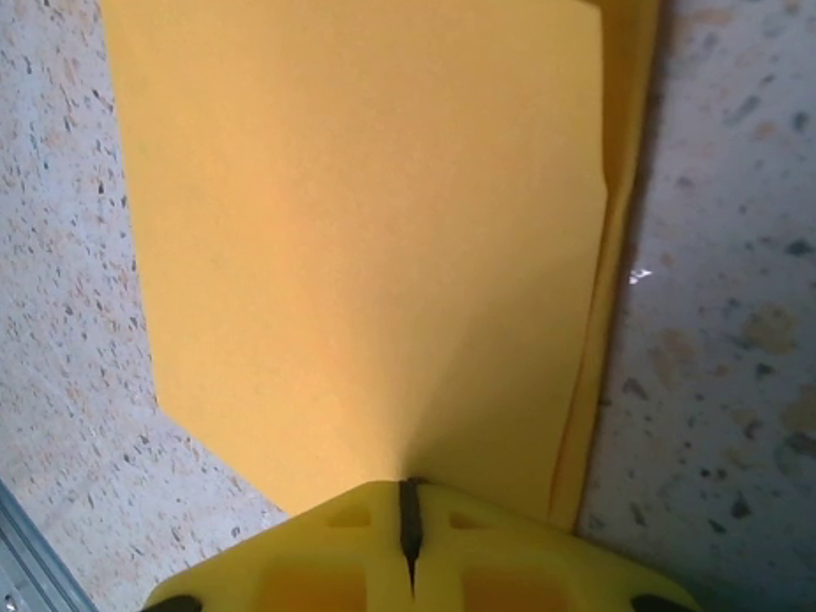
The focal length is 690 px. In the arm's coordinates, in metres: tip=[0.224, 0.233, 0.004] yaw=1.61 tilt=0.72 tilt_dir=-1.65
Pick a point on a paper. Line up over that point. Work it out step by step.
Paper: at (378, 41)
Spot straight below the gripper: (423, 515)
Offset right in the picture ~ -0.004 m
Offset up in the picture ~ 0.061 m
Picture right, in the arm's axes = (cos(yaw), sin(yaw)) = (cos(1.61), sin(1.61)) = (-0.039, 0.999)
Picture up, in the arm's axes = (-sin(yaw), cos(yaw)) = (-0.999, -0.039)
Move = offset right * picture right + offset up * picture up = -0.004 * (-0.039, 0.999) + 0.061 * (-0.999, -0.039) = (-0.061, -0.006) m
Goal = tip + move = (0.224, 0.233) + (-0.061, -0.006) = (0.163, 0.227) m
Distance to move = sqrt((-0.061)**2 + (-0.006)**2) = 0.061 m
Already lined up (within 0.02 m)? 0.061 >= 0.02, so no
